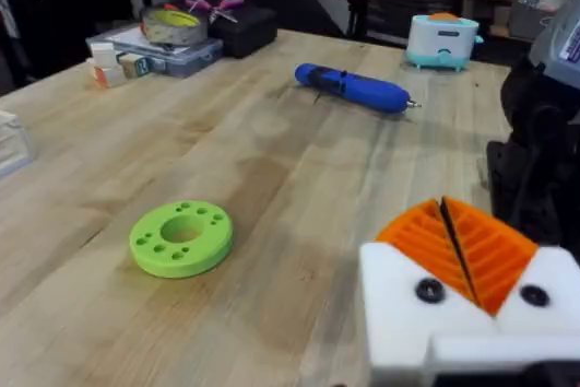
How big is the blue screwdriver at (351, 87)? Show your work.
True size: about 21.6 cm
Edge pixels: (295, 71), (417, 106)
Size in pixels = sqrt((417 - 295)^2 + (106 - 71)^2) = 127 px
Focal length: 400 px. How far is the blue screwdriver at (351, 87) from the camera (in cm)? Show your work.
Depth = focal length * true size / size in pixels = 400 * 21.6 / 127 = 68.0 cm
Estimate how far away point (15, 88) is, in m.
2.293
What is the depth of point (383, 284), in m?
0.115
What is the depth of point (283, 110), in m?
0.618
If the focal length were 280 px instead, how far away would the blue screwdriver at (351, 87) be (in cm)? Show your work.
Depth = focal length * true size / size in pixels = 280 * 21.6 / 127 = 47.6 cm
